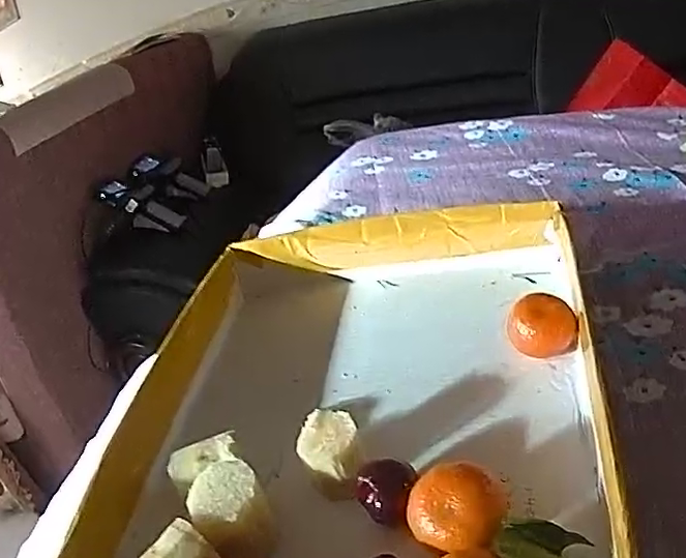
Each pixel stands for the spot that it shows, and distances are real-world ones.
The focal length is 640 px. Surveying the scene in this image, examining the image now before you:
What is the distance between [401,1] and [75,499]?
62.53 inches

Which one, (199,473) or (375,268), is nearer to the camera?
(199,473)

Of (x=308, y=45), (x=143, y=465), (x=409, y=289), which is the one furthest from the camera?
(x=308, y=45)

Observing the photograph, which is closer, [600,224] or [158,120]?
[600,224]

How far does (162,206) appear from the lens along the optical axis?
54.84 inches

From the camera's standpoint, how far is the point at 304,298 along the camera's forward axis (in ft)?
1.40

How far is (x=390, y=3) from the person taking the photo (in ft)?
5.37

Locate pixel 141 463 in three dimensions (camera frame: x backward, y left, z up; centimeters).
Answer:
(-30.5, 10.6, -8.6)

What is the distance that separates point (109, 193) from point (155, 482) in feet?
3.86

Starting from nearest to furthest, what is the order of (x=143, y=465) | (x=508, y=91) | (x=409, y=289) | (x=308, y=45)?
1. (x=143, y=465)
2. (x=409, y=289)
3. (x=508, y=91)
4. (x=308, y=45)

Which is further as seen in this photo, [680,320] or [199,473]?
[680,320]

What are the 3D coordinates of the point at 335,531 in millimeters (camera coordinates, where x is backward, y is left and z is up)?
(-254, 6, -104)

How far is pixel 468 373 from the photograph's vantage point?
0.32 metres

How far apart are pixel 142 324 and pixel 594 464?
3.958ft

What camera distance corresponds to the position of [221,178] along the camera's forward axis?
158.1cm

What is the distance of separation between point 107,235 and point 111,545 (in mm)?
1205

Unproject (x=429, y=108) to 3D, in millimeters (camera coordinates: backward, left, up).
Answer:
(-1473, -186, 408)

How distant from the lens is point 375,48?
1.51m

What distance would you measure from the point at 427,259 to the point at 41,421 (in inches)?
48.84

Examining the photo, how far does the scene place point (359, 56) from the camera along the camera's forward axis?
152.2 centimetres

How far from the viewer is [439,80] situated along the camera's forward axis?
146.5cm

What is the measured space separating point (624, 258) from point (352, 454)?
0.23 metres

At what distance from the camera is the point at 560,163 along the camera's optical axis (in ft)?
1.82
